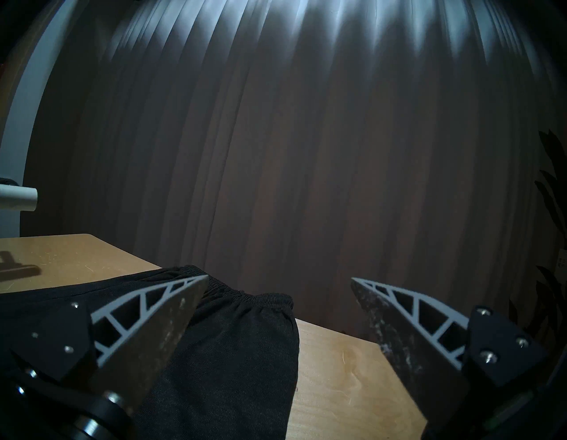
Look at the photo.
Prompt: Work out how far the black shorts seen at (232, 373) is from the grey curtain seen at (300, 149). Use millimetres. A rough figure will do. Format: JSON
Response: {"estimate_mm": 1033}

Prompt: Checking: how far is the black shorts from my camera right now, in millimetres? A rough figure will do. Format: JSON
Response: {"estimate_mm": 255}

